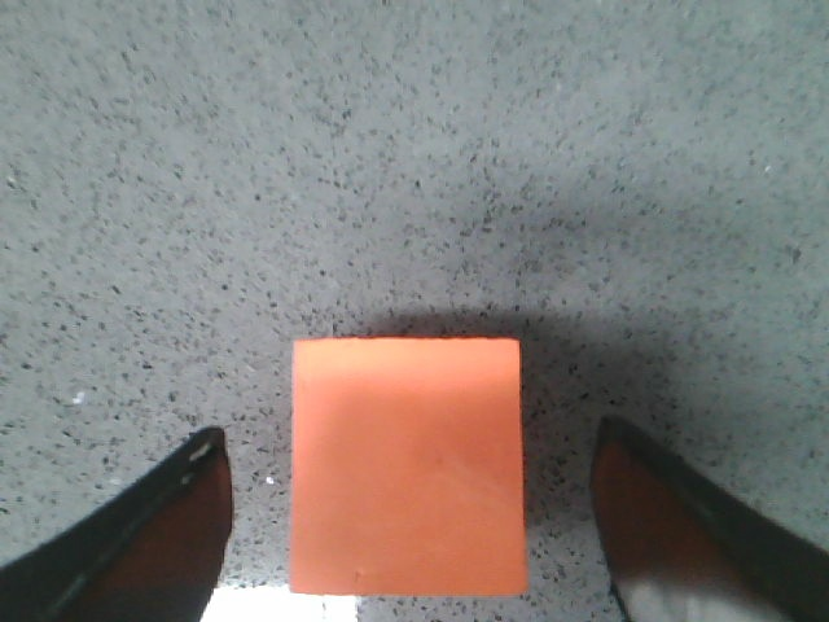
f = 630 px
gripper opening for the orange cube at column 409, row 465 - 6 centimetres
